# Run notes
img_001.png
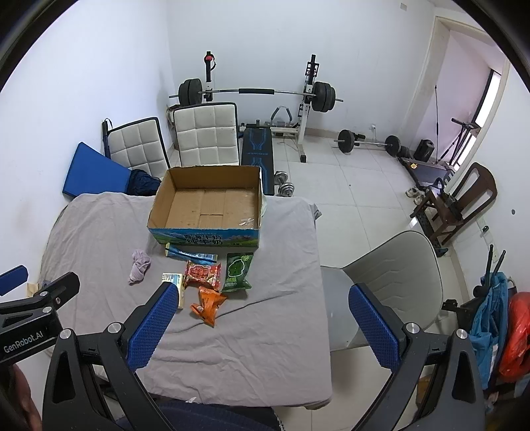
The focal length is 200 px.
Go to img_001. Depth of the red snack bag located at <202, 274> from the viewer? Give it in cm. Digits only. 55.2
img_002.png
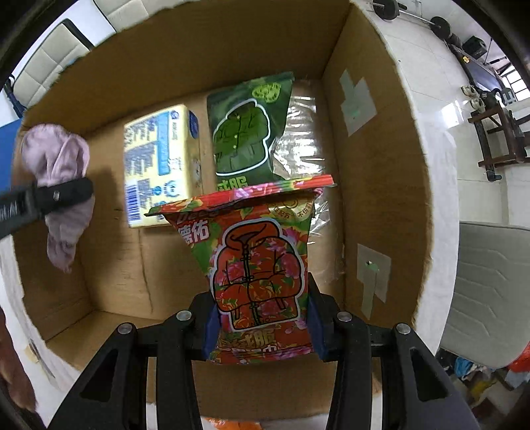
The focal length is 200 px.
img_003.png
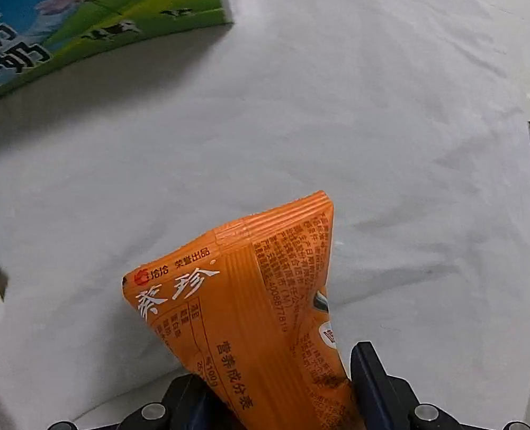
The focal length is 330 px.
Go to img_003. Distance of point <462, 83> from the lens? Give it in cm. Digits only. 16.2
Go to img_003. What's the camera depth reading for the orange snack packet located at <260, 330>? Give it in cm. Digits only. 8.0
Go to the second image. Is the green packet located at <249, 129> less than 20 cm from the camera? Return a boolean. True
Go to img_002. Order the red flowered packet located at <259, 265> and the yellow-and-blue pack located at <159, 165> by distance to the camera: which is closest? red flowered packet
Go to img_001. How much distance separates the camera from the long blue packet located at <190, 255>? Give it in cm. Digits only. 58.6
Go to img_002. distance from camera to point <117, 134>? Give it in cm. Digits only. 17.1
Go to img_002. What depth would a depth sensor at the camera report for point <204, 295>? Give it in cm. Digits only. 9.3
